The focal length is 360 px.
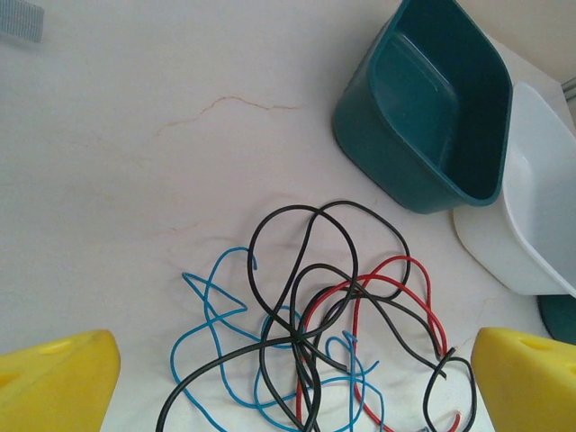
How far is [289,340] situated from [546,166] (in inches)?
18.34

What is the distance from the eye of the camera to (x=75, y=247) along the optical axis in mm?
188

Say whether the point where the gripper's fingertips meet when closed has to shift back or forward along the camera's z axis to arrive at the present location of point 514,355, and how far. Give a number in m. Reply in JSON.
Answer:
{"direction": "back", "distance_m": 0.017}

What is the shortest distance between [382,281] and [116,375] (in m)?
0.23

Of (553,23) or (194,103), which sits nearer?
(194,103)

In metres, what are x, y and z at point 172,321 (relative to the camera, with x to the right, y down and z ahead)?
(-0.066, 0.061, 0.201)

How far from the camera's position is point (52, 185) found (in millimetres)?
191

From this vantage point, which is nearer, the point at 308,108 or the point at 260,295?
the point at 260,295

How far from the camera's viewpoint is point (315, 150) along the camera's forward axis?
0.30m

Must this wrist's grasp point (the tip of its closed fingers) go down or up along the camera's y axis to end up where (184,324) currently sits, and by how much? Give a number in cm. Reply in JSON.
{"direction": "down", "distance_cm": 2.8}

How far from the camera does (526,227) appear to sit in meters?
0.45

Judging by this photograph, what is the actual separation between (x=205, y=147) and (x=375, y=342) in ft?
0.63

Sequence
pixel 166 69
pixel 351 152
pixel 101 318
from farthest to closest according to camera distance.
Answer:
pixel 351 152 > pixel 166 69 > pixel 101 318

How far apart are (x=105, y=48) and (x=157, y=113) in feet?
0.17

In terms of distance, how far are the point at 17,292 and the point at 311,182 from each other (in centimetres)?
20.1

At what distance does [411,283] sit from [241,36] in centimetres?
25.7

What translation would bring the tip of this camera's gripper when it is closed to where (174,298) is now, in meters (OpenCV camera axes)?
(-0.068, 0.013, 0.112)

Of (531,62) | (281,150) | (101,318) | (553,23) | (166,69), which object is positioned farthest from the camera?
(531,62)

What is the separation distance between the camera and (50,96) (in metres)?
0.20

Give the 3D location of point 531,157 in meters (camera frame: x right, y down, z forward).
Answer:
(0.336, -0.080, 0.485)

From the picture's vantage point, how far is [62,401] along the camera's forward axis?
7.3 cm

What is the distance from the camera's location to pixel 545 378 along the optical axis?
68 mm

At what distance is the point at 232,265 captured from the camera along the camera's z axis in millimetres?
231

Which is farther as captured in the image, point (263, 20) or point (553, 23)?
point (553, 23)

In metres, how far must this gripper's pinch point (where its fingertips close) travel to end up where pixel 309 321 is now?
0.15

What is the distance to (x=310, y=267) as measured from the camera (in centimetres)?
23.4

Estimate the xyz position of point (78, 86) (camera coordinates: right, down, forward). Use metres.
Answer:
(-0.128, -0.078, 0.214)
